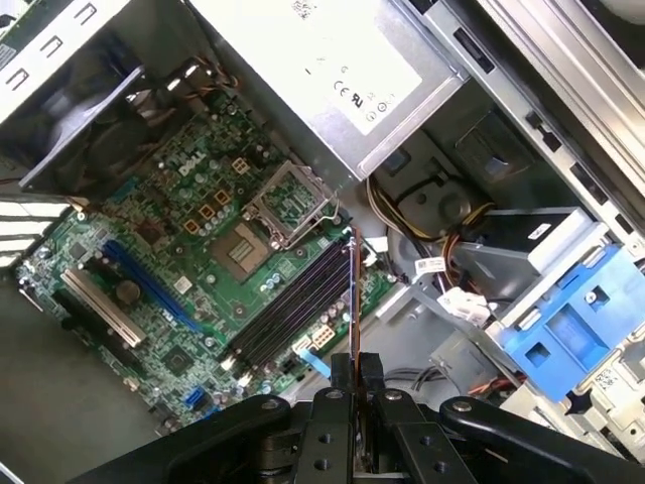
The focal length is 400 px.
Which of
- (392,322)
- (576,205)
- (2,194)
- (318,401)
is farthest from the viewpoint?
(392,322)

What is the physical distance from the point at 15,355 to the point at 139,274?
103 millimetres

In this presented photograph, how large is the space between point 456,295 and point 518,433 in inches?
6.57

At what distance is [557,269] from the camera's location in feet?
0.693

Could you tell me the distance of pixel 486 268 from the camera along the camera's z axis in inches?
12.01

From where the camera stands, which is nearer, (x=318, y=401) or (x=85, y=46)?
(x=318, y=401)

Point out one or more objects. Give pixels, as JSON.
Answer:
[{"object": "ram", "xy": [355, 291]}]

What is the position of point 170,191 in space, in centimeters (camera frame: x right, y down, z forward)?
(-13.3, -4.8, 34.6)

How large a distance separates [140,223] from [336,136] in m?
0.219

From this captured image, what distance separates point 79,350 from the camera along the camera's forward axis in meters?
0.345

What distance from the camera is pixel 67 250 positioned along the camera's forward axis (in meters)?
0.346

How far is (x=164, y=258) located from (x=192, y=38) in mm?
181

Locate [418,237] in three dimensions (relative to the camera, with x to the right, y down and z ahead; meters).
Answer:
(0.086, -0.008, 0.358)

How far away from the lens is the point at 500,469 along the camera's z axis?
0.096 meters

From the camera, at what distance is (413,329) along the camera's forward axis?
381 millimetres

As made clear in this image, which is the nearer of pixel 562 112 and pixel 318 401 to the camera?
pixel 318 401

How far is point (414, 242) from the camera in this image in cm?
35.5

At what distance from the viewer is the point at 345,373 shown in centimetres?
14.3
